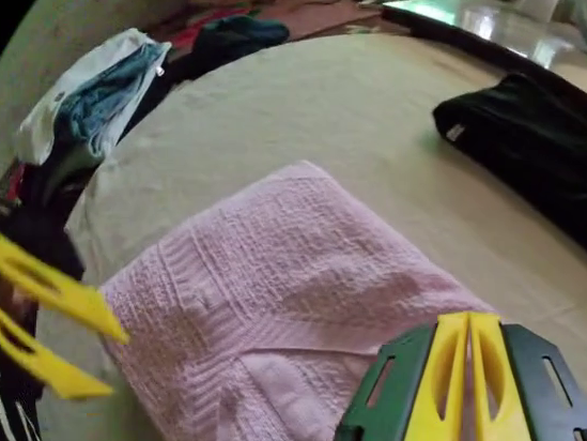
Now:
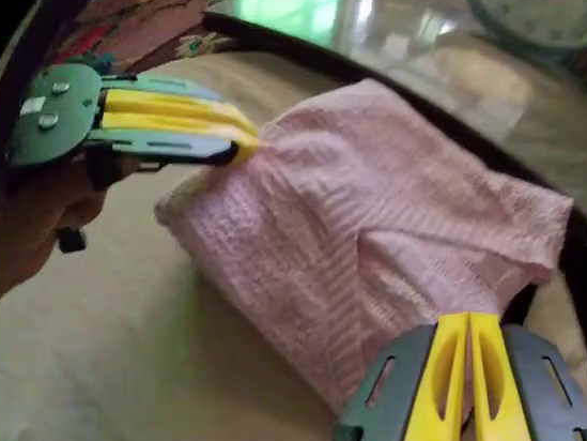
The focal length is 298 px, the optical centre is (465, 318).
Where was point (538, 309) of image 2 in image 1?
out of view
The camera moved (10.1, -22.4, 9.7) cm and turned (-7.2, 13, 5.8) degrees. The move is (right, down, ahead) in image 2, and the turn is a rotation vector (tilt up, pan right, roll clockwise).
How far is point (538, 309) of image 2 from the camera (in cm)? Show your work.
Same point in image 1: out of view, so can't triangulate
Depth by eye ≈ 33.5 cm
